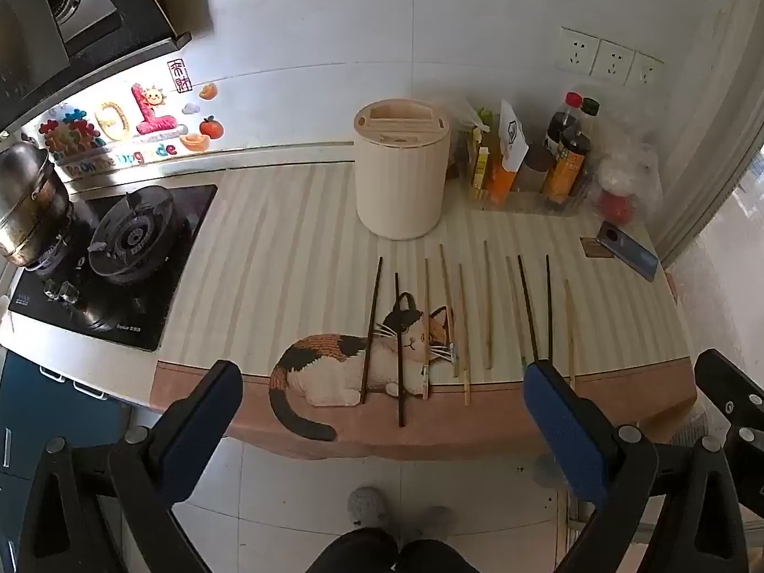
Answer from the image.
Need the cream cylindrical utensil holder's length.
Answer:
approximately 23.6 centimetres
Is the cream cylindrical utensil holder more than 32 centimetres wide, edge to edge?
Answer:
nope
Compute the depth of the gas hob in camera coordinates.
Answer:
approximately 53.4 centimetres
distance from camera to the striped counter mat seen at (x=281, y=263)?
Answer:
approximately 56.5 centimetres
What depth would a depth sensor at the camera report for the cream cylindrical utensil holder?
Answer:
approximately 45.5 centimetres
